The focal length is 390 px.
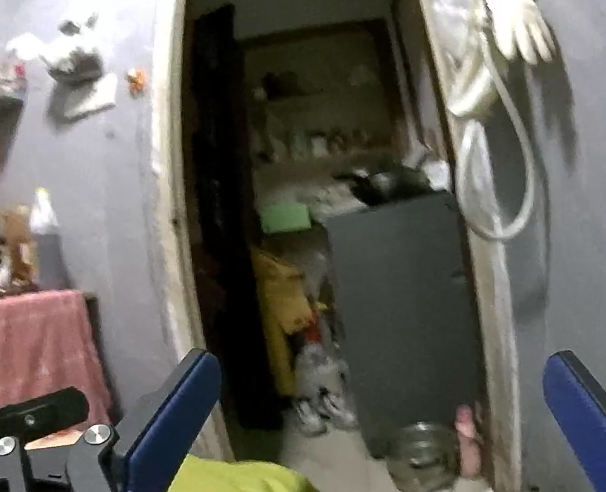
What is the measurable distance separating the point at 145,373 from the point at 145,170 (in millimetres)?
479

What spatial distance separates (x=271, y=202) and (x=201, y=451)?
1454 millimetres

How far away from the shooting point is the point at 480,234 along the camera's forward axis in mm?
674

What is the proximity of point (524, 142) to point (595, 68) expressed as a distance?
0.762ft

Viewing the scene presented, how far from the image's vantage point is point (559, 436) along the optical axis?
0.68 metres

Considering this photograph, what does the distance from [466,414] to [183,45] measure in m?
1.31

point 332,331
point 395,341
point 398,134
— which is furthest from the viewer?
point 398,134

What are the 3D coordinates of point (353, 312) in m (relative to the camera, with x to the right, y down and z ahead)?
(0.150, 0.203, 1.158)

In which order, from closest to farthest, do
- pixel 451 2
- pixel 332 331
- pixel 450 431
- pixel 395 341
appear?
pixel 451 2
pixel 450 431
pixel 395 341
pixel 332 331

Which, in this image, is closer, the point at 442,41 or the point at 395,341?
the point at 442,41

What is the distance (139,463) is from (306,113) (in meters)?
2.20

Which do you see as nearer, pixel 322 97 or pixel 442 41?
pixel 442 41

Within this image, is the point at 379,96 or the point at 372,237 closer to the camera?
the point at 372,237

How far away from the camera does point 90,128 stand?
880mm

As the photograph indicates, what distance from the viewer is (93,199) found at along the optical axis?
87.4 centimetres

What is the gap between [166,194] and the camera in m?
0.86

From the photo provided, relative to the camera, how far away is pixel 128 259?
864 millimetres

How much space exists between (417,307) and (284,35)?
181.7 centimetres

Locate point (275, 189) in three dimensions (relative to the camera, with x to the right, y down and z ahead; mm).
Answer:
(-155, -303, 2099)

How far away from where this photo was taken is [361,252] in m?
1.16

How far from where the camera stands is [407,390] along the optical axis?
1138 mm

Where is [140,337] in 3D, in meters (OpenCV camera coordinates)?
(-0.398, 0.216, 0.858)

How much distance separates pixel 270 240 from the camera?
2.02 meters
